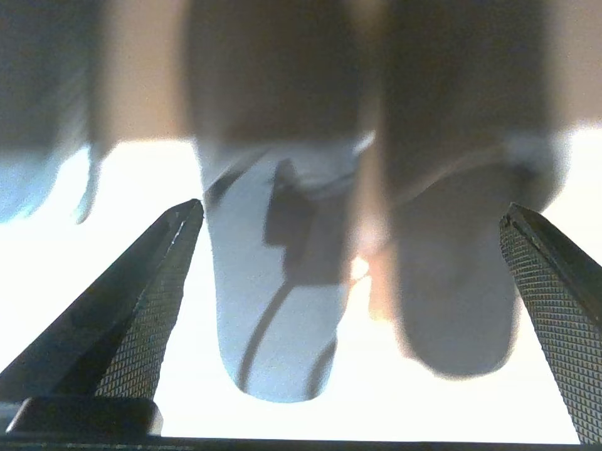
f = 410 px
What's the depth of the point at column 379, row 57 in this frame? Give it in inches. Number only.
9.9
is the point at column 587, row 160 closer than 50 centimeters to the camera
Yes
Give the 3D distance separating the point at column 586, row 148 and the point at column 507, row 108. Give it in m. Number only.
0.059
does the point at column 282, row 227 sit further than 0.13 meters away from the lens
Yes
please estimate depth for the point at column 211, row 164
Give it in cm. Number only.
25.5
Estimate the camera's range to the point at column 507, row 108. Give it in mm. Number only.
253
